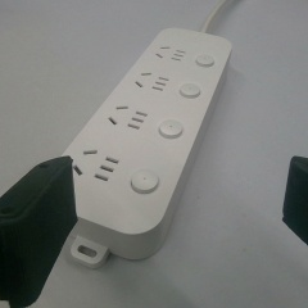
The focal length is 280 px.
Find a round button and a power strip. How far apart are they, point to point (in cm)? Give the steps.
Round button: at (144, 181), depth ≈ 14.6 cm
Power strip: at (149, 138), depth ≈ 16.8 cm
Gap in the image plane ≈ 2.4 cm
Depth gap = 16.8 - 14.6 = 2.2 cm
Distance = √(gap in the image plane² + depth gap²) = √(2.4² + 2.2²) = 3.3 cm
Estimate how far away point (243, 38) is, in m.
0.311
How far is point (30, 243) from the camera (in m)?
0.066
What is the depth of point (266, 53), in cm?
29.5
